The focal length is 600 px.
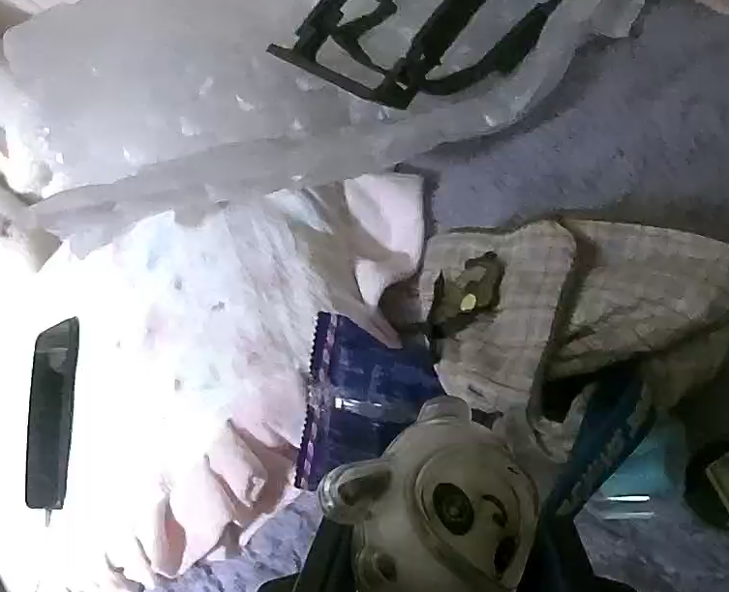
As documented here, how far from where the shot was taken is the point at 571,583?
8.3 centimetres

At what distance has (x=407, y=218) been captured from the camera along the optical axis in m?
0.302

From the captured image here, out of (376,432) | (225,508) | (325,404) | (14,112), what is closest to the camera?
(376,432)

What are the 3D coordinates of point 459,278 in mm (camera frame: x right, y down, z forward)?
(34, -7, 211)

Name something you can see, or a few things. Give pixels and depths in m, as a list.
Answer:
- printed plastic bag (336, 36): 0.349 m
- checked cloth (588, 297): 0.171 m
- blue lanyard (602, 452): 0.138 m
- phone (50, 413): 0.463 m
- grey panda plush keychain (442, 510): 0.100 m

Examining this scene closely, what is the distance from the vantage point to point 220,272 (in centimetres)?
31.3

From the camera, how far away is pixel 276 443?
0.276 m

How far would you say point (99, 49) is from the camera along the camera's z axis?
12.45 inches

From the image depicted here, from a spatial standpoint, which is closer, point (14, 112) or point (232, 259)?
point (232, 259)

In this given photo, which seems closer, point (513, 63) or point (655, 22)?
point (655, 22)

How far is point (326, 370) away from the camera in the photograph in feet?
0.833

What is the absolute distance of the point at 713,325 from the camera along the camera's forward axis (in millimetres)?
154

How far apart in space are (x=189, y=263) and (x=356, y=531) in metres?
0.252

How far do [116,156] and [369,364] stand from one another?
21.0cm

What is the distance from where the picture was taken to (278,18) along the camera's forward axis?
35.3cm

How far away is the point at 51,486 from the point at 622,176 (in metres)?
0.471

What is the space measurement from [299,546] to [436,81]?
0.245 meters

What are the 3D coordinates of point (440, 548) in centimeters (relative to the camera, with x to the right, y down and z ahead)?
(1.2, 4.3, 9.5)
